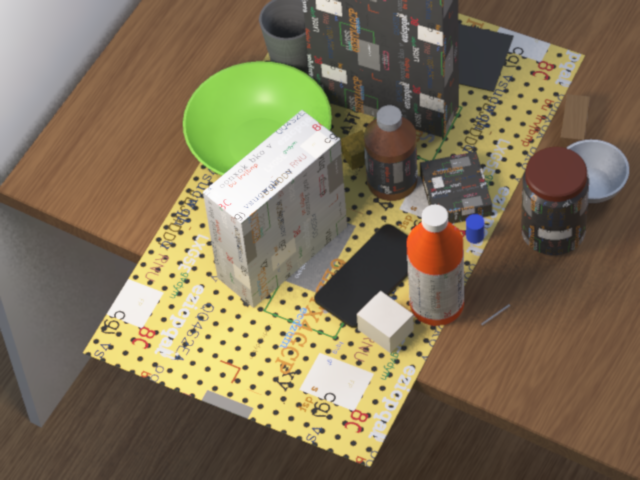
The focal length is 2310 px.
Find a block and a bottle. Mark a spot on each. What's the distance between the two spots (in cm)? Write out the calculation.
Block: pixel (385, 322), depth ~ 278.1 cm
Bottle: pixel (436, 268), depth ~ 271.1 cm
Difference in the image plane ~ 8.8 cm
Depth difference = 278.1 - 271.1 = 7.0 cm
Distance = sqrt(difference in the image plane**2 + depth difference**2) = sqrt(8.8**2 + 7.0**2) = 11.2 cm
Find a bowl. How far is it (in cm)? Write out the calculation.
Position in the image: (247, 110)
Edge pixels: (185, 138), (316, 83)
Size in the image = sqrt((316 - 185)**2 + (138 - 83)**2) = 142 px
Real size ~ 18.5 cm
Depth = focal length * real size / size in the image = 2310 * 18.5 / 142 = 301.0 cm
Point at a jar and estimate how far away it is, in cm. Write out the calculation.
Position in the image: (554, 201)
Edge pixels: (522, 199), (587, 202)
Size in the image = sqrt((587 - 522)**2 + (202 - 199)**2) = 65 px
Real size ~ 7.8 cm
Depth = focal length * real size / size in the image = 2310 * 7.8 / 65 = 277.2 cm
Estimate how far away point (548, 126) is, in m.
2.978
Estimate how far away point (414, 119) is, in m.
2.967
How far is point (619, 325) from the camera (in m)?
2.804
